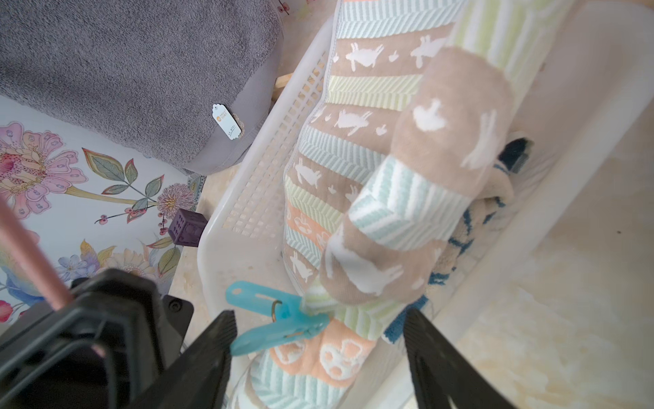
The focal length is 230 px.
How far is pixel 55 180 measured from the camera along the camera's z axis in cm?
43.6

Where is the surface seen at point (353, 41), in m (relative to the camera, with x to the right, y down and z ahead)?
(0.032, -0.135, 0.214)

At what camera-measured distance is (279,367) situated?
0.116m

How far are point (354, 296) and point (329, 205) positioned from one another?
4.83 inches

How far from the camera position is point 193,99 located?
1.396 feet

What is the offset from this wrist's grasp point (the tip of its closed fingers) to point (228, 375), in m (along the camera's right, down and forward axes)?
(-0.036, 0.014, -0.007)

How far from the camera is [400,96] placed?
0.174m

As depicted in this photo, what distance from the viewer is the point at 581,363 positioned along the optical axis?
0.160 m

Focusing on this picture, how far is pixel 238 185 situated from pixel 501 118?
0.888 feet

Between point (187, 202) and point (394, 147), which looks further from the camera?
point (187, 202)

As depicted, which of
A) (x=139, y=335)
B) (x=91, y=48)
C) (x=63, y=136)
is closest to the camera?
(x=139, y=335)

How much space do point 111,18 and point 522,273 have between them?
1.852 feet

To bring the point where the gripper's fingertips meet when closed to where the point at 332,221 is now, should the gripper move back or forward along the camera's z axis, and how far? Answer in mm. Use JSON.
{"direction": "forward", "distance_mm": 116}

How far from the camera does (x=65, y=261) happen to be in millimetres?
457

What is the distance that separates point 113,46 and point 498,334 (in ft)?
1.900

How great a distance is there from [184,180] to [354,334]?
2.077ft

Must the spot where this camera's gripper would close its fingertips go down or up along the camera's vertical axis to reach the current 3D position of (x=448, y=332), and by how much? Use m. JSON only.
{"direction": "down", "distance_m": 0.019}

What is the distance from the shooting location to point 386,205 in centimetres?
8.3

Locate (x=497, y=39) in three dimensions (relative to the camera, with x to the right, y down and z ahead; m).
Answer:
(0.052, -0.043, 0.067)

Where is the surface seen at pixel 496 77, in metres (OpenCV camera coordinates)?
(0.054, -0.033, 0.069)

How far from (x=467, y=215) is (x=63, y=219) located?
2.208ft

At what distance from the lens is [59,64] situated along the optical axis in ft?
1.113

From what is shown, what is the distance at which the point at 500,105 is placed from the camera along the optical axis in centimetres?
7.0

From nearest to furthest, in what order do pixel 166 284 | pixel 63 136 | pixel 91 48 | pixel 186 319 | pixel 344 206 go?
1. pixel 186 319
2. pixel 344 206
3. pixel 91 48
4. pixel 63 136
5. pixel 166 284

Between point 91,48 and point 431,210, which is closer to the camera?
point 431,210

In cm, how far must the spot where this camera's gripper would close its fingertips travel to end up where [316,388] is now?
4.8
